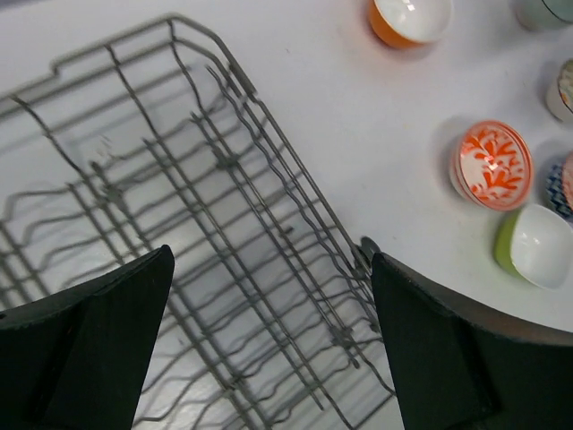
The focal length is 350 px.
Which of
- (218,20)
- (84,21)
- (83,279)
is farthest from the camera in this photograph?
(218,20)

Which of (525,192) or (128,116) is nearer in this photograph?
(128,116)

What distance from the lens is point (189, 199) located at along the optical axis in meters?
0.381

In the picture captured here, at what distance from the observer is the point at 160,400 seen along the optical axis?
0.347m

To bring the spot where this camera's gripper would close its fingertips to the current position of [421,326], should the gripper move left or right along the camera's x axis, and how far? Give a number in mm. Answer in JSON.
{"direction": "right", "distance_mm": 43}

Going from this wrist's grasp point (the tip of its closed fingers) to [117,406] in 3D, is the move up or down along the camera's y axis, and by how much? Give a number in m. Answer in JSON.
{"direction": "down", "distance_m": 0.038}

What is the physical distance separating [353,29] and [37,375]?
50.9 cm

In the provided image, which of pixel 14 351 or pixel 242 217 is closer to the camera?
pixel 14 351

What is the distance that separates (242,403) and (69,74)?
389mm

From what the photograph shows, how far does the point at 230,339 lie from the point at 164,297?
250 mm

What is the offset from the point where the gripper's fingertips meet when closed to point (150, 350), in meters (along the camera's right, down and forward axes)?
(-0.043, 0.031, -0.021)

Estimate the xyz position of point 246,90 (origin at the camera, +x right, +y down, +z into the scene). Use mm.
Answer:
(-35, -117, 322)

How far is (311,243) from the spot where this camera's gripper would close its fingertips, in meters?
0.265

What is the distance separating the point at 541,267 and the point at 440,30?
347 millimetres

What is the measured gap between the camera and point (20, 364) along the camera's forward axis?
0.065 meters

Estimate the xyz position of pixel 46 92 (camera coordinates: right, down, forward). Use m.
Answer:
(-0.245, -0.127, 0.355)

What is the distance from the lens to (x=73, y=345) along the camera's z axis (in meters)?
0.081

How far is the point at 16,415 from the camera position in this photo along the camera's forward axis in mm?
68

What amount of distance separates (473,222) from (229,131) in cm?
34.8

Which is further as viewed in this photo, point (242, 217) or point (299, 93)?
point (299, 93)

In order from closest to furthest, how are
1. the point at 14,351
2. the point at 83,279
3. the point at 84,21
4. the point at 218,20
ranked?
the point at 14,351 → the point at 83,279 → the point at 84,21 → the point at 218,20

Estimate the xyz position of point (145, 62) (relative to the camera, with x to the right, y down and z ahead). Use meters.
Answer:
(-0.156, -0.173, 0.388)

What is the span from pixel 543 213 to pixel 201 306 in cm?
45.2

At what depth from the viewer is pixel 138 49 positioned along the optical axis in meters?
0.386

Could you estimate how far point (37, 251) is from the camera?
33.4 centimetres

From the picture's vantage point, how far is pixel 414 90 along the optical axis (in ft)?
1.583

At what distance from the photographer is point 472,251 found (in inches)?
18.63
